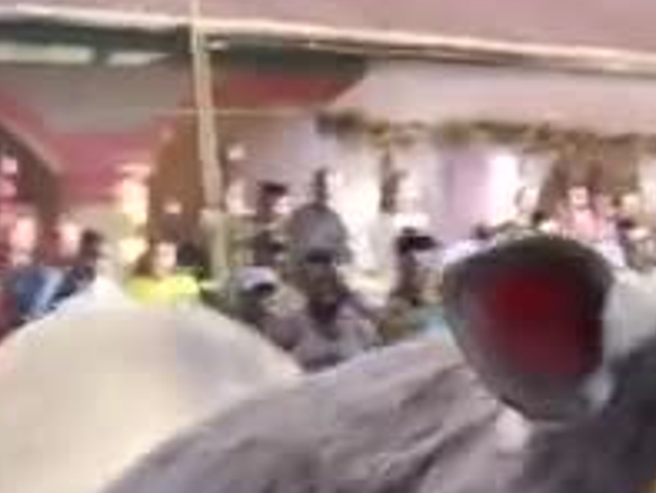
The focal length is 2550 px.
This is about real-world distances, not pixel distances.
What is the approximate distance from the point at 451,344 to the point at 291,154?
17.0m

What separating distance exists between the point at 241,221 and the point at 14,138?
2.92 m

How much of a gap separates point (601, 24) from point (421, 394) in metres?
21.5

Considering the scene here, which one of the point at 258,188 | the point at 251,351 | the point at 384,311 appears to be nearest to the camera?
the point at 251,351

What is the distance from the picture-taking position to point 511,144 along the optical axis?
21667 mm

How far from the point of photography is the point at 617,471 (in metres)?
2.14

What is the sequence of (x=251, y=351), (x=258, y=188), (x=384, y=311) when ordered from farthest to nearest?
(x=258, y=188), (x=384, y=311), (x=251, y=351)

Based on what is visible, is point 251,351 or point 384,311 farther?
point 384,311

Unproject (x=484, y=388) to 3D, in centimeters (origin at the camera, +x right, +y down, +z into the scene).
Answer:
(14, 13, 229)

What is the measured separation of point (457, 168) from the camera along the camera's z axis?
69.3ft

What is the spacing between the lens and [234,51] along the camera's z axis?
1794cm

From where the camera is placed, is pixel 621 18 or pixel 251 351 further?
pixel 621 18

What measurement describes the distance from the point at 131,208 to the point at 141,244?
2105mm

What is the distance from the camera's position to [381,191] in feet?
65.9

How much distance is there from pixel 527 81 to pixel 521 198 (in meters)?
1.17

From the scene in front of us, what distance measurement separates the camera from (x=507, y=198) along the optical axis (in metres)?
20.9

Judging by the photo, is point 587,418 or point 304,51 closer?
point 587,418

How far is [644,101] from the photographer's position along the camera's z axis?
22875 millimetres

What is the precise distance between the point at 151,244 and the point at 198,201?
4.88m

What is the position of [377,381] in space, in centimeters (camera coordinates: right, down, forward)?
(5, 14, 259)

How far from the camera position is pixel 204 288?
35.6 ft

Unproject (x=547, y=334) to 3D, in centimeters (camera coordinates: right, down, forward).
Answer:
(19, 7, 216)

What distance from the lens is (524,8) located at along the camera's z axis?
23.1 metres
